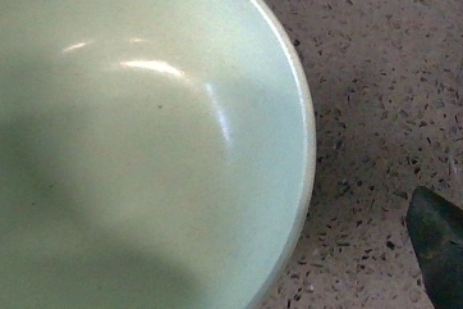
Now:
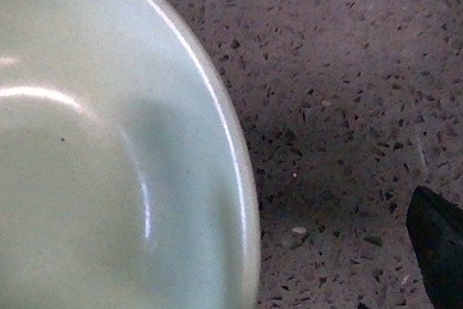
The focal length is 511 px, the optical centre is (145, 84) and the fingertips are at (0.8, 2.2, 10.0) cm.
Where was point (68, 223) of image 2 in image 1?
[161, 169]
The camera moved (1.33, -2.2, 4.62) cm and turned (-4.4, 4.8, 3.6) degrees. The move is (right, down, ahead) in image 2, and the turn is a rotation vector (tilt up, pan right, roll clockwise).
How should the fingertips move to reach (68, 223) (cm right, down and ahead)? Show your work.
Same point in image 1: (161, 169)
Lens distortion: small
Corrected for the turn = (161, 169) rotated by (4.4, -4.8, -3.6) degrees = (122, 129)
Disparity in y = 129 − 223 = -94 px
Pixels from centre = 129 − 84 = 45 px
Depth = (focal length × move down − pixels from centre × move ahead) / disparity = (511 × (-2.2) − 45 × 4.62) / (-94) = (-1124.2 − 207.9) / (-94) = -1332.1 / (-94) = 14.2 cm
Right of the camera = (x − centre x) × depth / focal length = (68 − 145) × 14.2 / 511 = -2.1 cm
Down from the camera = (y − centre y) × depth / focal length = (223 − 84) × 14.2 / 511 = 3.9 cm
Offset = (right, down, depth) − fingertips = (-2.1, 3.9, 14.2) − (0.8, 2.2, 10.0) = (-2.9, 1.7, 4.2) cm
If I closed now, would that point be between the fingertips? no
